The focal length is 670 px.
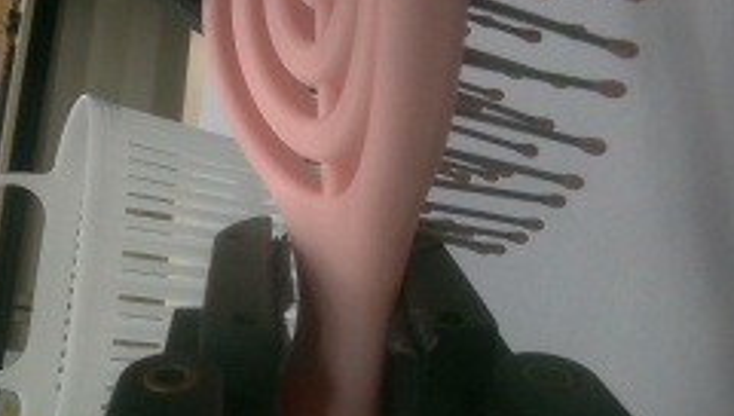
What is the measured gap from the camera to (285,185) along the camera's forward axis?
84 mm

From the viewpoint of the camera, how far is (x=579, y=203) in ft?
0.542

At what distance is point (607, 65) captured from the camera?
0.166 meters

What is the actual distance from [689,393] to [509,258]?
0.180ft

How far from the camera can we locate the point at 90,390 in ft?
0.622

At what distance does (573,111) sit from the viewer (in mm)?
172

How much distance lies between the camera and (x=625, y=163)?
15.7 centimetres

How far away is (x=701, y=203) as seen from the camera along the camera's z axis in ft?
0.466

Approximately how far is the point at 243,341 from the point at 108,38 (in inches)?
63.59

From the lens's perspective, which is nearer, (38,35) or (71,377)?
(71,377)

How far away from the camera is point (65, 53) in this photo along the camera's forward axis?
1.447 m

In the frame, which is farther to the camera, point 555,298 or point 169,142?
point 169,142

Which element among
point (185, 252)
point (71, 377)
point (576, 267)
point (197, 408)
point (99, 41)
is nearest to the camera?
point (197, 408)

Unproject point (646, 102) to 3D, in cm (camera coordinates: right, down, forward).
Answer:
(6.0, -2.3, 15.6)

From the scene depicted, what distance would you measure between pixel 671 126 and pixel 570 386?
9.6cm

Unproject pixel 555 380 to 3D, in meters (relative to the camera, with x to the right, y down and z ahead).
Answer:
(0.019, 0.018, 0.073)

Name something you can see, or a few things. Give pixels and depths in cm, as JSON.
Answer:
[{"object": "bristles", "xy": [548, 78], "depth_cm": 17.4}, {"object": "brush", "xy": [344, 282], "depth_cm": 7.9}]

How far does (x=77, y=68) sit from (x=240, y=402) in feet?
5.168
